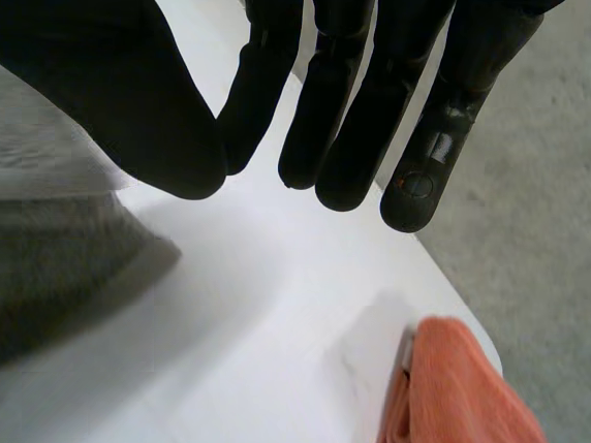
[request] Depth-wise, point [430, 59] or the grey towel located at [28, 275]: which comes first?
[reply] grey towel located at [28, 275]
